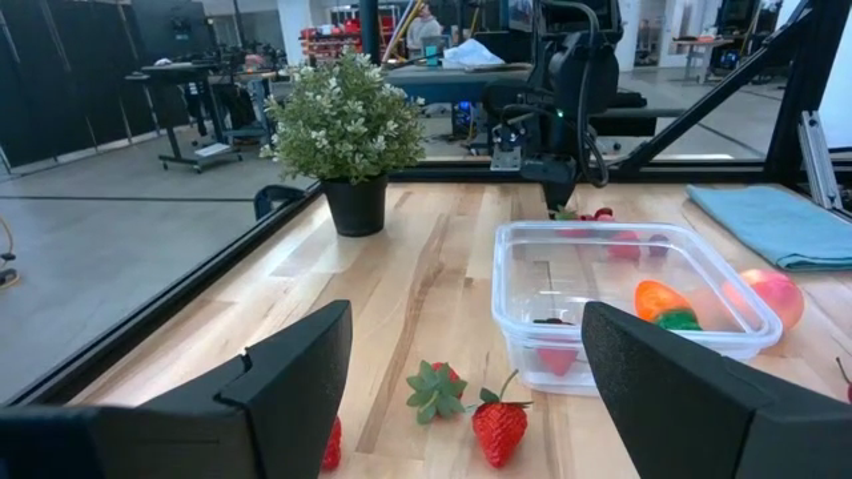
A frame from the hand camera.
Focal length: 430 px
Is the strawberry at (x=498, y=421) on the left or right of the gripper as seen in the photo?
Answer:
Right.
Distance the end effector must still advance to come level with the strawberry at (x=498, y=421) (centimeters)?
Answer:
10.7 centimeters.
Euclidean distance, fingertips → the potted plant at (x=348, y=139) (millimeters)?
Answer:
395 millimeters.
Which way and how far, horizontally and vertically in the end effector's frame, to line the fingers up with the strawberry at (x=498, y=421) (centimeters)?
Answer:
Right 3.0 centimeters and down 13.0 centimeters.
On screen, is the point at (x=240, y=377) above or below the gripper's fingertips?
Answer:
Below.
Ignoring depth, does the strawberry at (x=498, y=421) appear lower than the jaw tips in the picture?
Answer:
Yes.
